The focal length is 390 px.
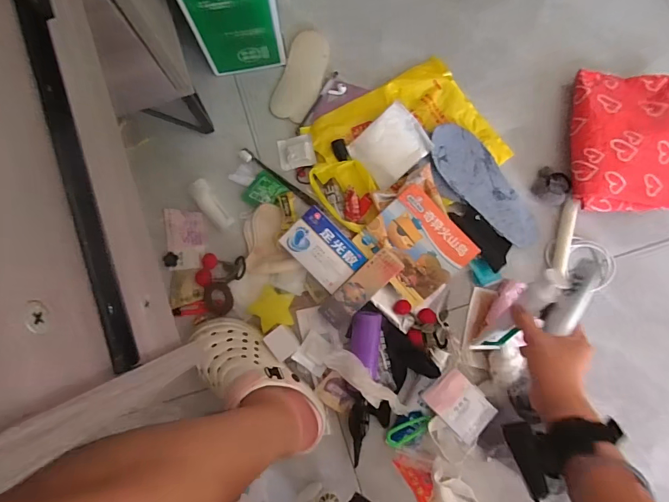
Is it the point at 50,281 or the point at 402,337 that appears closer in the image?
the point at 50,281

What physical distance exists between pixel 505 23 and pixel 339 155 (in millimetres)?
417

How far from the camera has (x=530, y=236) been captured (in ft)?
2.240

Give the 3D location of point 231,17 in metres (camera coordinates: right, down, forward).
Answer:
(-0.151, -0.339, 0.556)

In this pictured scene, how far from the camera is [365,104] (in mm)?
698

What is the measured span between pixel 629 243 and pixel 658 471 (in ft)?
1.233

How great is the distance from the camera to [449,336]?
2.128 feet

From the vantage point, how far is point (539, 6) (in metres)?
0.756

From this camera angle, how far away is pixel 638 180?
675 millimetres

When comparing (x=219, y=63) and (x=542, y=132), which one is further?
(x=542, y=132)

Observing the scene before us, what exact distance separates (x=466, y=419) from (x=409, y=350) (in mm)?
130

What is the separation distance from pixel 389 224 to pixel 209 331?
1.090 feet

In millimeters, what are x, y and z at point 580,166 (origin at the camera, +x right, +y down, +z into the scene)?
(405, -141, 661)

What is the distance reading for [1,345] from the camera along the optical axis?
129mm

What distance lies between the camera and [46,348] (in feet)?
0.491

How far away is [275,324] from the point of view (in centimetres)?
61.7

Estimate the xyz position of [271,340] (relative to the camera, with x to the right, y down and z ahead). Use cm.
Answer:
(-10.0, 13.9, 60.8)

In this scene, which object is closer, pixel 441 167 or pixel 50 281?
pixel 50 281

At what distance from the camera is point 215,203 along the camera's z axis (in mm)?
651

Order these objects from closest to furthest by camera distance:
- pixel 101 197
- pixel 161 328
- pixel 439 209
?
pixel 101 197
pixel 161 328
pixel 439 209

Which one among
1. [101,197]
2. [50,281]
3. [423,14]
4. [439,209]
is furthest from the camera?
[423,14]

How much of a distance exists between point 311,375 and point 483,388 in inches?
11.00

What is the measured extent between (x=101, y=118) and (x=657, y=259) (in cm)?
85.7
